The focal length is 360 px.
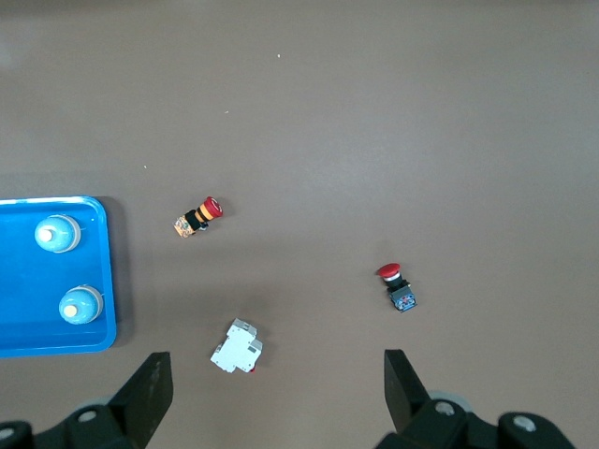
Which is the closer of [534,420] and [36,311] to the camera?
[534,420]

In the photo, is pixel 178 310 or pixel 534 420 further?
pixel 178 310

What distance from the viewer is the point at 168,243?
0.625m

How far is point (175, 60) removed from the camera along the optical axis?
0.602 metres

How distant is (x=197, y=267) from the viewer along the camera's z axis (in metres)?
0.629

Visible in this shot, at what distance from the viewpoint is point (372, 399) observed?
65.1cm

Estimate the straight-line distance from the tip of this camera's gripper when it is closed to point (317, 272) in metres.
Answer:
0.470

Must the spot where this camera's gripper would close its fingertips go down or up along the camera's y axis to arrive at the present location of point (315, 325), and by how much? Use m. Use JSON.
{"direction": "down", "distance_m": 0.115}

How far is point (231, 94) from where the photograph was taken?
1.993 ft

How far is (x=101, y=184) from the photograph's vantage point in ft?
2.022

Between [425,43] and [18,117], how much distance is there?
698 millimetres

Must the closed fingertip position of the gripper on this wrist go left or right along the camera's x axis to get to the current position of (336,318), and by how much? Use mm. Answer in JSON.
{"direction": "right", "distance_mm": 72}

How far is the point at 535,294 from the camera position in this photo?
0.639 m

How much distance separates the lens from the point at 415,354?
645 millimetres

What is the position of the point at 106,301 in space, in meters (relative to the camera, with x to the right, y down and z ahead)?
(-0.326, 0.126, 0.600)

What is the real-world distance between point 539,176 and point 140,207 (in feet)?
2.268

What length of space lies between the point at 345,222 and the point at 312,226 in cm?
5.9

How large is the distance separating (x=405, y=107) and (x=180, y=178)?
402 millimetres

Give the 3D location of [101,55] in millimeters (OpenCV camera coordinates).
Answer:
(-335, -285, 600)

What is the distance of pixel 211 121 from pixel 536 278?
63.0 centimetres

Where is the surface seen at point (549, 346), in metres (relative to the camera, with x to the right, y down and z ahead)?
(0.448, 0.218, 0.647)

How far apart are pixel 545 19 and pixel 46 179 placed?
2.912ft

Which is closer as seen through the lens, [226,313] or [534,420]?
[534,420]

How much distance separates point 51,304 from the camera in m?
0.630

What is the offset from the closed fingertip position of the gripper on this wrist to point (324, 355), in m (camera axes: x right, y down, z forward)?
(0.051, 0.172, 0.480)
